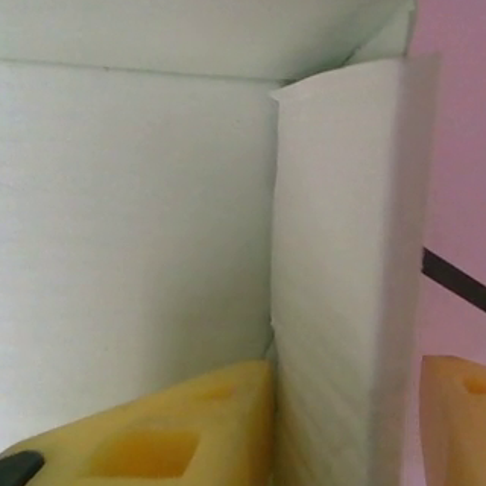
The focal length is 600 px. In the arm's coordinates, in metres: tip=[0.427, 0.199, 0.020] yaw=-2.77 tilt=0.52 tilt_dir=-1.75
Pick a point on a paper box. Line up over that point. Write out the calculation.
Paper box: pixel (140, 117)
Where the gripper would land: (347, 390)
Error right in the picture ~ -0.030 m
Error up in the picture ~ 0.043 m
Picture right, in the arm's axes = (cos(yaw), sin(yaw)) = (cos(-2.77), sin(-2.77)) = (-0.932, -0.363)
Picture up, in the arm's axes = (-sin(yaw), cos(yaw)) = (0.363, -0.932)
Move = error right * picture right + error up * picture up = -0.030 * (-0.932, -0.363) + 0.043 * (0.363, -0.932) = (0.044, -0.029) m
Goal = tip + move = (0.427, 0.199) + (0.044, -0.029) = (0.471, 0.170) m
Length of the move = sqrt(0.044**2 + (-0.029)**2) = 0.053 m
Lined up before the move (within 0.02 m)? 0.053 >= 0.02, so no
